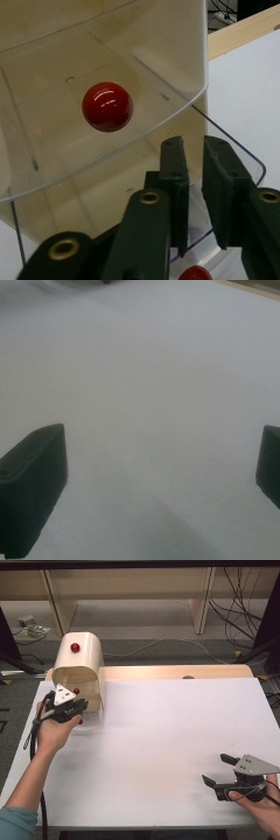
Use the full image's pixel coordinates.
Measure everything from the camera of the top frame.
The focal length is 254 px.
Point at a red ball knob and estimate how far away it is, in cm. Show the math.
Pixel: (106, 105)
Edge pixels: (82, 106), (132, 106)
Apparent size = 132 - 82 = 50 px
True size ~ 1.7 cm
Depth = focal length * true size / apparent size = 254 * 1.7 / 50 = 8.6 cm
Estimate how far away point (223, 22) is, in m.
1.720
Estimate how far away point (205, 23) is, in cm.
11.6
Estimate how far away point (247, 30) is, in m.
0.439
